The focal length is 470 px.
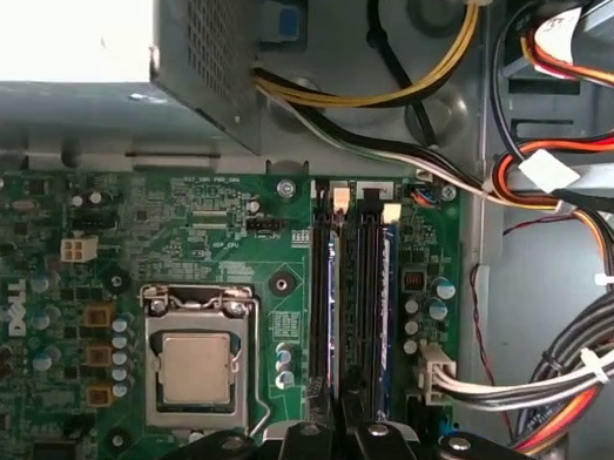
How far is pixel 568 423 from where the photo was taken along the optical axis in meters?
0.164

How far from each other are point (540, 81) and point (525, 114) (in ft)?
0.054

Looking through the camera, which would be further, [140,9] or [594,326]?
[594,326]

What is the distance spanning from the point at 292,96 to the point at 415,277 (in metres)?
0.094

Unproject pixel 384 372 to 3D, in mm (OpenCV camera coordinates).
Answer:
(32, 60, 196)

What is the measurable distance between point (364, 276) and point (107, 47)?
0.152 m

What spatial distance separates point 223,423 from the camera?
21.2 centimetres

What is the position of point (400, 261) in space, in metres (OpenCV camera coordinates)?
(0.042, 0.014, 0.210)

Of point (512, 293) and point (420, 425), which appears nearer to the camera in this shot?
point (420, 425)

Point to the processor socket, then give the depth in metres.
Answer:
[195, 370], 0.209 metres

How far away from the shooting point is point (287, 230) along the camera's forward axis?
21.0 cm

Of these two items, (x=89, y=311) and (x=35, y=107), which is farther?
(x=89, y=311)

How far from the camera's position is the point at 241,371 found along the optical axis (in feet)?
0.691

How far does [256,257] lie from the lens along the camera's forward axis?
21.1cm

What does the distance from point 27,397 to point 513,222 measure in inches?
9.57

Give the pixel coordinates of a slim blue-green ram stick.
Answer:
(332, 292)

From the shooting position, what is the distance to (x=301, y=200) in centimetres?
21.0

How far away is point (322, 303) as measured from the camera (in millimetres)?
206

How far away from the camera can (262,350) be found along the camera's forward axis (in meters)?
0.214
